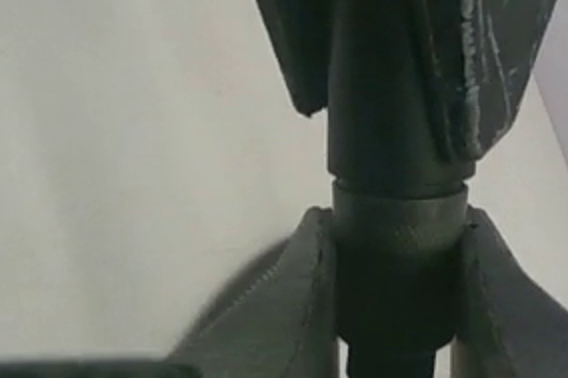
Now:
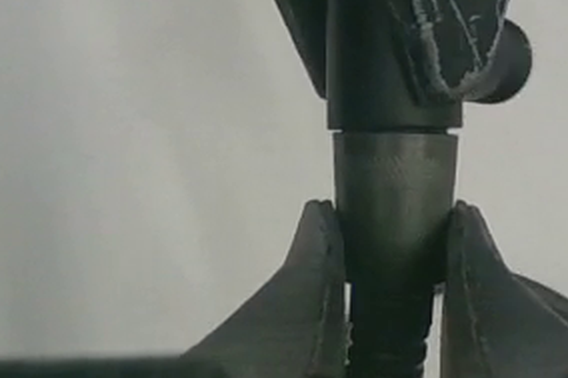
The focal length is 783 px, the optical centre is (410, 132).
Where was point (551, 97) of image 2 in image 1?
hidden
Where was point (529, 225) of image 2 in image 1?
hidden
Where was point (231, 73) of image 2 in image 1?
out of view
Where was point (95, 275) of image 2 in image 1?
out of view
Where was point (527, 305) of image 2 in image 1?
on the gripper
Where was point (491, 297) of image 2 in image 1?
on the gripper
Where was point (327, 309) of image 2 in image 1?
on the gripper
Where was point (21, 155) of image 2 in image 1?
out of view
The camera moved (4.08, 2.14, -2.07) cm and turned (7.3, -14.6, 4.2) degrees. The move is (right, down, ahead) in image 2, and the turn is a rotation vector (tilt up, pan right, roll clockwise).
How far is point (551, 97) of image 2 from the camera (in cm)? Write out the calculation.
Match in image 1: hidden, so can't triangulate
Depth by eye ~ 56.5 cm
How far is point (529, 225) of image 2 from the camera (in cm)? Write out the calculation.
Match in image 1: hidden, so can't triangulate
Depth by eye ~ 48.1 cm
